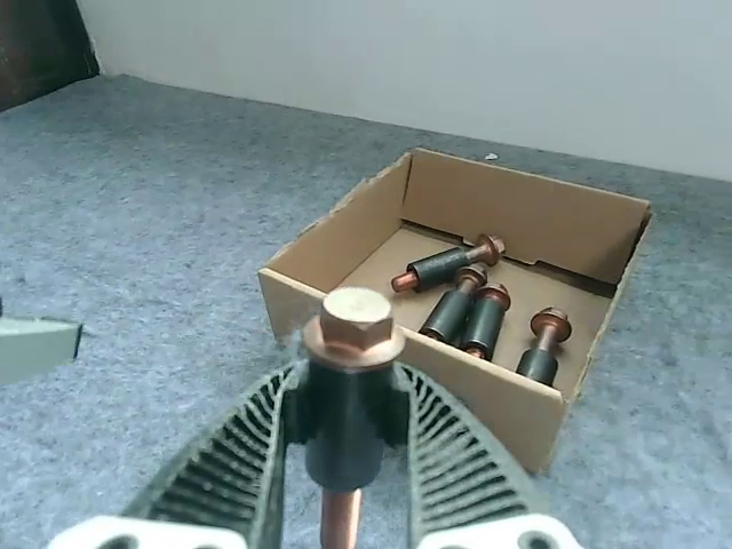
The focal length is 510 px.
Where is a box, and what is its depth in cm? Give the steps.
Position in the image: (570, 235)
Edges: (317, 220), (598, 340)
Size in the image = √((598 − 317)² + (340 − 220)²) = 306 px
Real size ≈ 16.4 cm
Distance = focal length × real size / size in the image = 510 × 16.4 / 306 = 27.3 cm
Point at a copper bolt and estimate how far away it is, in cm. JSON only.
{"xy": [339, 511], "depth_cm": 13.4}
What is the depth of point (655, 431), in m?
0.23
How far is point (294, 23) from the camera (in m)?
0.50
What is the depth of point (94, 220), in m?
0.40
